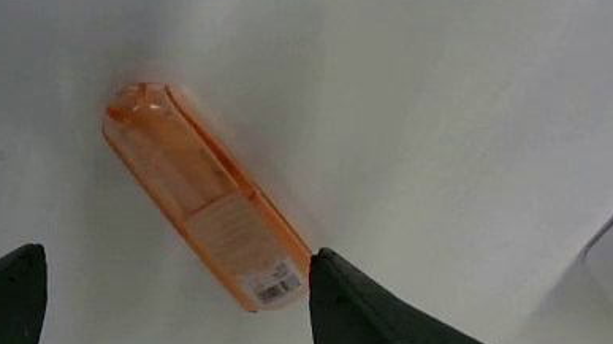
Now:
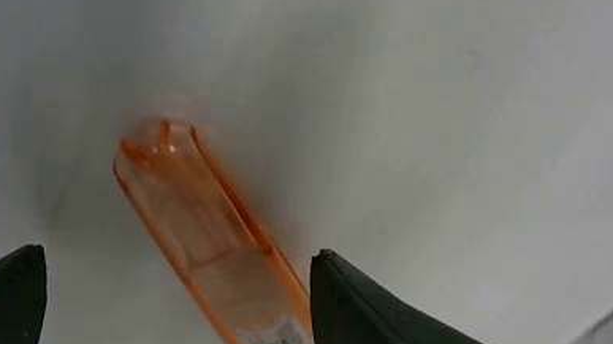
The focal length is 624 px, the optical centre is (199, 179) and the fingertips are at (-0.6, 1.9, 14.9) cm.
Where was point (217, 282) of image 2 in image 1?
[210, 229]
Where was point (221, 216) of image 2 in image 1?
[205, 165]
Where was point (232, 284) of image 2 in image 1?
[223, 229]
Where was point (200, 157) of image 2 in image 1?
[177, 112]
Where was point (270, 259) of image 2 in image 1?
[254, 202]
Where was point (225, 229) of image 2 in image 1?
[210, 177]
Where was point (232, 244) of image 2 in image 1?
[218, 191]
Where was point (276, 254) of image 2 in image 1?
[260, 197]
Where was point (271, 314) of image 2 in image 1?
[265, 256]
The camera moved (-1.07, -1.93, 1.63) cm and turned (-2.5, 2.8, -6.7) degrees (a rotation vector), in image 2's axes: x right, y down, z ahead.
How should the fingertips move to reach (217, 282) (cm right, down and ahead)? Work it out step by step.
In image 1: (210, 229)
Lens distortion: small
Without the rotation = (210, 229) rotated by (2.5, -2.8, 6.7) degrees = (175, 201)
Parallax in y = 201 - 282 = -81 px
Pixels from centre = 201 - 179 = 22 px
Depth = (focal length · move down - pixels from centre · move ahead) / parallax = (624 · (-1.93) - 22 · 1.63) / (-81) = (-1204.32 - 35.86) / (-81) = -1240.18 / (-81) = 15.3 cm
Right of the camera = (x - centre x) · depth / focal length = (217 - 199) · 15.3 / 624 = 0.4 cm
Down from the camera = (y - centre y) · depth / focal length = (282 - 179) · 15.3 / 624 = 2.5 cm
From the fingertips = (right, down, depth) - fingertips = (0.4, 2.5, 15.3) - (-0.6, 1.9, 14.9) = (1.0, 0.6, 0.4) cm
Between the fingers? yes
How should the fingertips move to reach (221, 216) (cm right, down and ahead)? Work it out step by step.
In image 1: (205, 165)
Lens distortion: small
Without the rotation = (205, 165) rotated by (2.5, -2.8, 6.7) degrees = (178, 137)
Parallax in y = 137 - 216 = -79 px
Pixels from centre = 137 - 179 = -42 px
Depth = (focal length · move down - pixels from centre · move ahead) / parallax = (624 · (-1.93) - (-42) · 1.63) / (-79) = (-1204.32 - (-68.46)) / (-79) = -1135.86 / (-79) = 14.4 cm
Right of the camera = (x - centre x) · depth / focal length = (221 - 199) · 14.4 / 624 = 0.5 cm
Down from the camera = (y - centre y) · depth / focal length = (216 - 179) · 14.4 / 624 = 0.9 cm
From the fingertips = (right, down, depth) - fingertips = (0.5, 0.9, 14.4) - (-0.6, 1.9, 14.9) = (1.1, -1.0, -0.5) cm
Between the fingers? maybe
